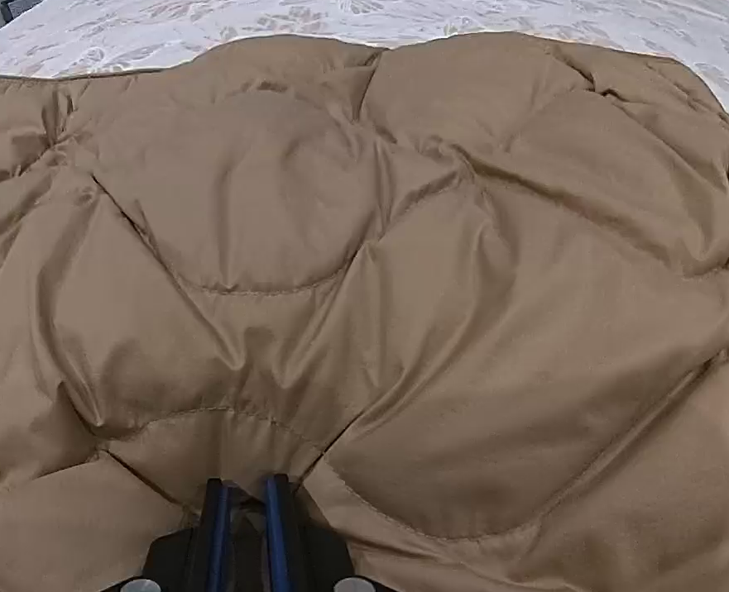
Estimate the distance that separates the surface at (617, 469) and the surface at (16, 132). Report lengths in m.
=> They're about 0.249 m apart.
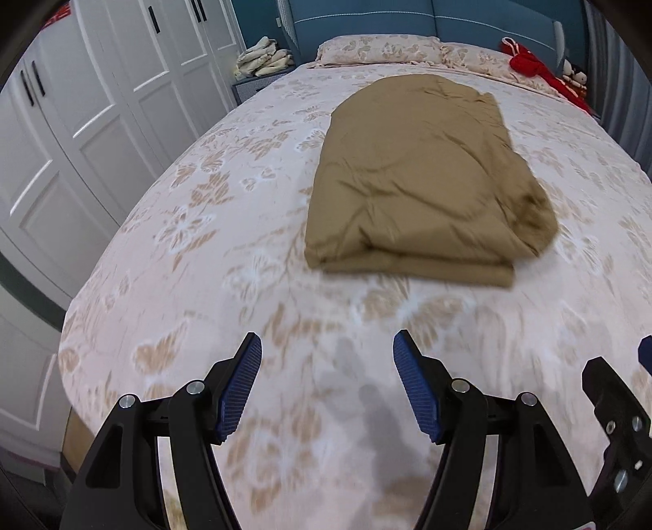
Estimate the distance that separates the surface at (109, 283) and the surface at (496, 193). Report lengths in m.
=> They're about 0.559 m apart.
